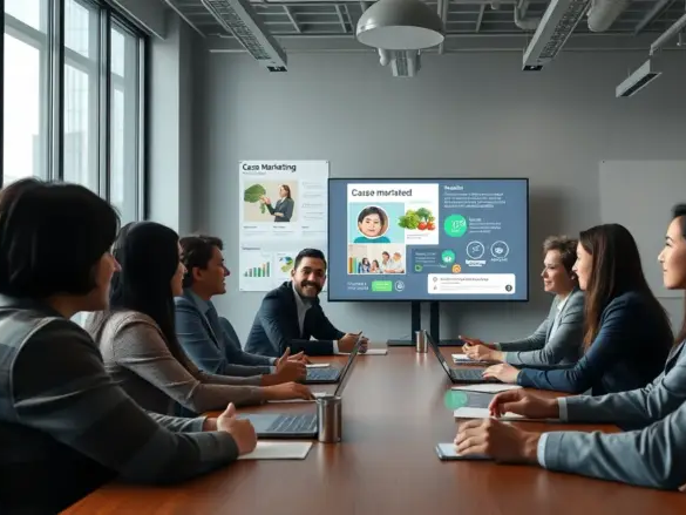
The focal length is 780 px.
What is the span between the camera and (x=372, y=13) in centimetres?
345

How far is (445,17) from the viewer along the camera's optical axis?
5698 mm

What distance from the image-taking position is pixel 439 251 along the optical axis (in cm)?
623

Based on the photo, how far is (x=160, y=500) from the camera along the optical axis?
5.05 feet

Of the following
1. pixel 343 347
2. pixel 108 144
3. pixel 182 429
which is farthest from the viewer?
pixel 108 144

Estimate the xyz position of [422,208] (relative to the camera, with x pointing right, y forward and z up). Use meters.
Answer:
(0.64, 6.28, 0.40)

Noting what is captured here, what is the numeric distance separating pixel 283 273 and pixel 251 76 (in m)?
1.69

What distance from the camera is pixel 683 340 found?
210cm

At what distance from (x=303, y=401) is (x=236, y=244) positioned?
4148 mm

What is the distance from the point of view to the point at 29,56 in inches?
184

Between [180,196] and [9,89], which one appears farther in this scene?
[180,196]

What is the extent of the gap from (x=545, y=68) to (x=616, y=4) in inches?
86.1

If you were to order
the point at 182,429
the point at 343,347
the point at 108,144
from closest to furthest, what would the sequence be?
the point at 182,429
the point at 343,347
the point at 108,144

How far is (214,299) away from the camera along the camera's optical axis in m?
6.67

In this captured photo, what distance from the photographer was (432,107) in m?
6.56

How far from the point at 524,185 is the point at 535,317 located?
1120 millimetres

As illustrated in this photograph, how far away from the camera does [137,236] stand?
8.08 feet

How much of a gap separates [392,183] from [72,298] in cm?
475

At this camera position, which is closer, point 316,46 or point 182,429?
point 182,429

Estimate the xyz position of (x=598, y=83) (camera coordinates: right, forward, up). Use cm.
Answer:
(214, 645, 146)

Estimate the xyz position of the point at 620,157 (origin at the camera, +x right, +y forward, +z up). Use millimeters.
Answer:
(2325, 6433, 835)

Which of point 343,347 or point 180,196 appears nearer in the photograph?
point 343,347

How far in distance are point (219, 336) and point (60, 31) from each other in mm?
2410
